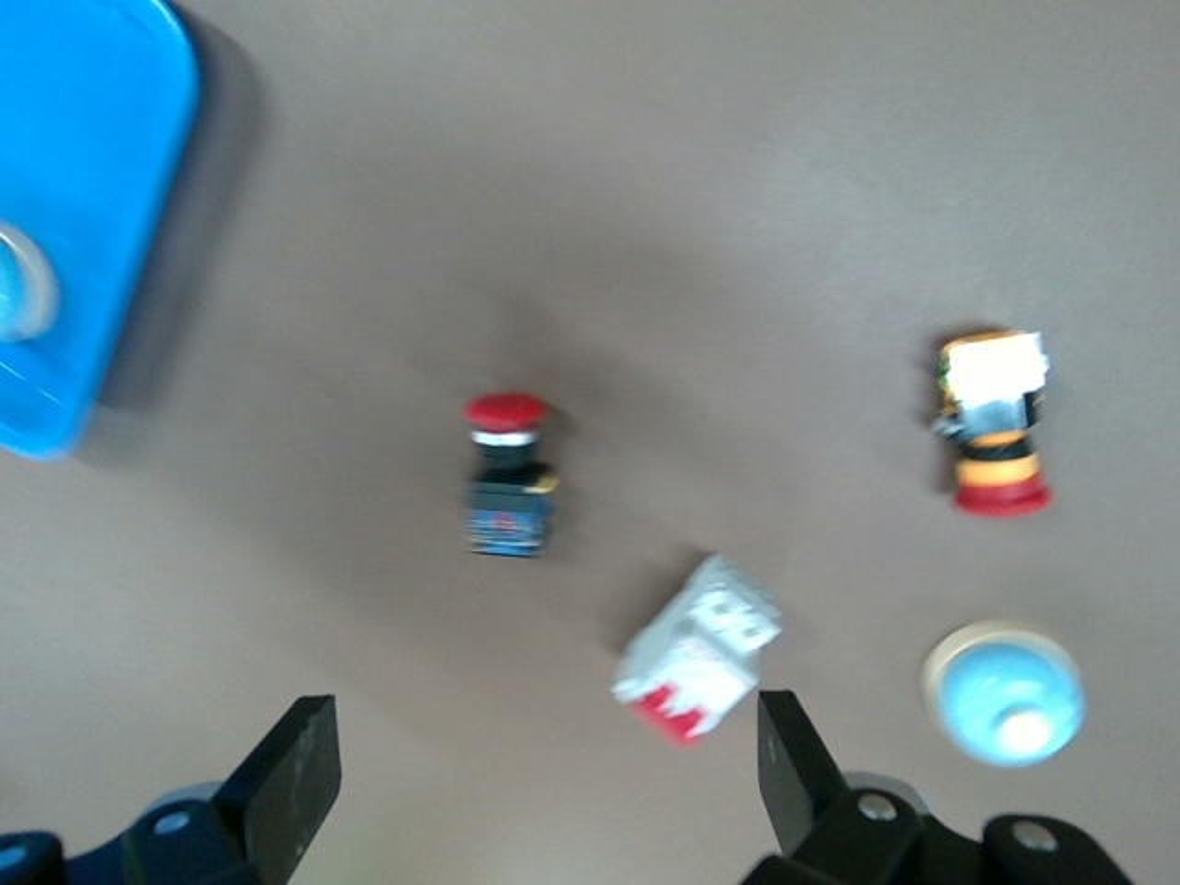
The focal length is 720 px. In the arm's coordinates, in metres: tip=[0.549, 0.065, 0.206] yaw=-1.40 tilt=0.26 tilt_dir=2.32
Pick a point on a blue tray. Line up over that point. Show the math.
Blue tray: at (100, 83)
Spot straight below the gripper: (657, 461)
Gap right in the picture ≈ -0.285 m
Gap up in the picture ≈ 0.189 m
Picture right, in the arm's axes = (cos(yaw), sin(yaw)) = (cos(-1.40), sin(-1.40)) = (0.170, -0.985)
Picture up, in the arm's axes = (-sin(yaw), cos(yaw)) = (0.985, 0.170)
Move = gap right × picture right + gap up × picture up = -0.285 × (0.170, -0.985) + 0.189 × (0.985, 0.170) = (0.138, 0.313) m
Target = tip + move = (0.549, 0.065) + (0.138, 0.313) = (0.687, 0.378) m
Distance to move = √(0.138² + 0.313²) = 0.342 m
Lined up to begin with (within 0.02 m)? 0.342 ≥ 0.02, so no
